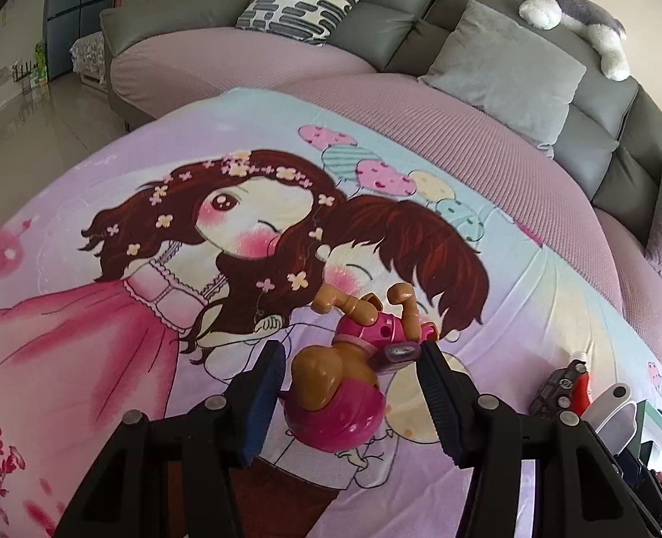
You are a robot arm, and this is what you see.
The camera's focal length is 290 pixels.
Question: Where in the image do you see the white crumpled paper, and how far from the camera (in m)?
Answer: I can't find the white crumpled paper in this picture.

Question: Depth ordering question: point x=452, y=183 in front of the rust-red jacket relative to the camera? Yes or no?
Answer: The camera can't see the rust-red jacket from here.

